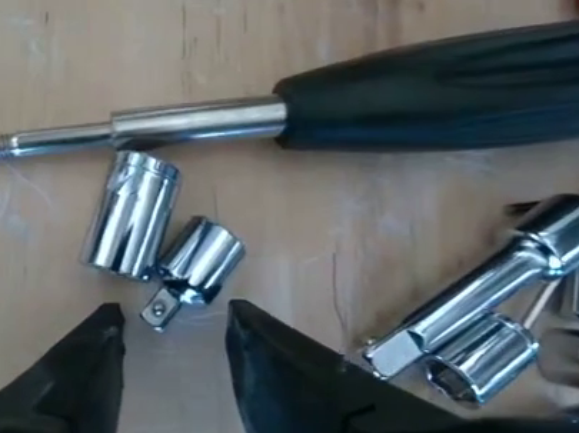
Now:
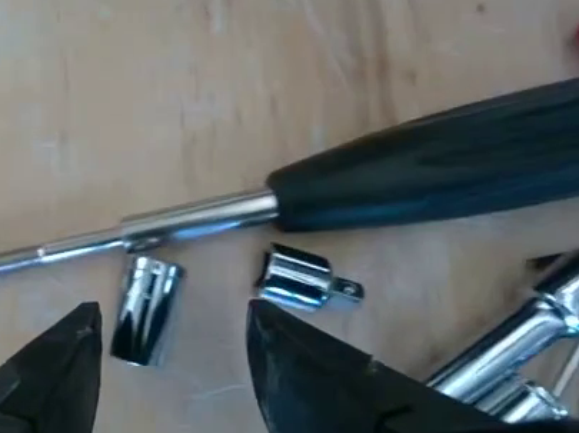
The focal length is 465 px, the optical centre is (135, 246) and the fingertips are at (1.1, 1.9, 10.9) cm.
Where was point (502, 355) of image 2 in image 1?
[481, 290]
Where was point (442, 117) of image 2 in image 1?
[459, 40]
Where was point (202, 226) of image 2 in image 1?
[201, 130]
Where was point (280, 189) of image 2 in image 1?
[292, 99]
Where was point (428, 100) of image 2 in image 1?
[434, 30]
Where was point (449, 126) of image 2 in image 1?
[464, 47]
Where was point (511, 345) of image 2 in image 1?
[491, 281]
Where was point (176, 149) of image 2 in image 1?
[175, 46]
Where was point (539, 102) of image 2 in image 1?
[551, 33]
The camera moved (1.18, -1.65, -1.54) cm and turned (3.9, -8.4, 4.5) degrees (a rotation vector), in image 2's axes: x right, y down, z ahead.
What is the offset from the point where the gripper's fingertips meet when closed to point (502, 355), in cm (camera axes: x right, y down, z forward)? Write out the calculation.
Same point in image 1: (481, 290)
Lens distortion: small
Without the rotation = (481, 290) rotated by (-3.9, 8.4, -4.5) degrees = (608, 296)
Parallax in x = 608 − 502 = 106 px
Pixels from centre = 608 − 135 = 473 px
Depth = (focal length × move right − pixels from centre × move ahead) / parallax = (465 × 1.18 − 473 × (-1.54)) / 106 = (548.7 − (-728.42)) / 106 = 1277.12 / 106 = 12.0 cm
Right of the camera ≈ 9.6 cm
Down from the camera ≈ 2.9 cm
Offset = (right, down, depth) − fingertips = (9.6, 2.9, 12.0) − (1.1, 1.9, 10.9) = (8.5, 1.0, 1.1) cm
Would the fingertips close on that exact spot? no
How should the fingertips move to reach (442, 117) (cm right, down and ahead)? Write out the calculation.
Same point in image 1: (459, 40)
Lens distortion: small
Without the rotation = (459, 40) rotated by (-3.9, 8.4, -4.5) degrees = (541, 25)
Parallax in x = 541 − 442 = 99 px
Pixels from centre = 541 − 135 = 406 px
Depth = (focal length × move right − pixels from centre × move ahead) / parallax = (465 × 1.18 − 406 × (-1.54)) / 99 = (548.7 − (-625.24)) / 99 = 1173.94 / 99 = 11.9 cm
Right of the camera = (x − centre x) × depth / focal length = (442 − 135) × 11.9 / 465 = 7.9 cm
Down from the camera = (y − centre y) × depth / focal length = (117 − 246) × 11.9 / 465 = -3.3 cm
Offset = (right, down, depth) − fingertips = (7.9, -3.3, 11.9) − (1.1, 1.9, 10.9) = (6.8, -5.2, 1.0) cm
Would the fingertips close on that exact spot? no
